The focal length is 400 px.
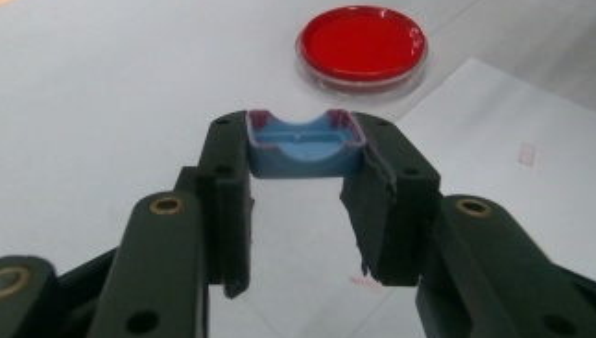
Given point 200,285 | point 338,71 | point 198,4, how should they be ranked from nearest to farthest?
point 200,285
point 338,71
point 198,4

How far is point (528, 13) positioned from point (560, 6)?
2.4cm

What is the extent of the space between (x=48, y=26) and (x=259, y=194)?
240 mm

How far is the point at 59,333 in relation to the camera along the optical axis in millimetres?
58

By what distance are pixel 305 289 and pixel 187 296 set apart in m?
0.114

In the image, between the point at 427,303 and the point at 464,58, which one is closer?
the point at 427,303

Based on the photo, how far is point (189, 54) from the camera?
0.271 meters

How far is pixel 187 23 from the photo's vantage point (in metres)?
0.297

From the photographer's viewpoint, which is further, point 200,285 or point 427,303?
point 427,303

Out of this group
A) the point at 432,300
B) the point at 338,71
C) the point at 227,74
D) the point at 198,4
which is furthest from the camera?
the point at 198,4

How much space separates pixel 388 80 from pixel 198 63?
12.3 centimetres

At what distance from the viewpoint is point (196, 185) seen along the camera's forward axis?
0.082 metres

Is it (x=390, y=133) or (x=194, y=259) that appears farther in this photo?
(x=390, y=133)

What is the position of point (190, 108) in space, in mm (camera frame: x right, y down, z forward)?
(-64, -36, 236)

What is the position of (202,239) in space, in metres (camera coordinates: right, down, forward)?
(-0.017, 0.012, 0.069)

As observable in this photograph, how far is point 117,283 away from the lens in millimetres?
56

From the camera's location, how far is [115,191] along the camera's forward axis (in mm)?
196

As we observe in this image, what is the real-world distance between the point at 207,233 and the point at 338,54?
0.188 meters

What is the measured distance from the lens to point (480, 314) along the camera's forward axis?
61 millimetres

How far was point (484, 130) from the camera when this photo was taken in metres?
0.220

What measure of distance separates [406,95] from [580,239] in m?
0.111

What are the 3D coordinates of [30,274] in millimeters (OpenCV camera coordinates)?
(-41, 16, 57)

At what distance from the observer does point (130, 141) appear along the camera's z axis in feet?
0.720
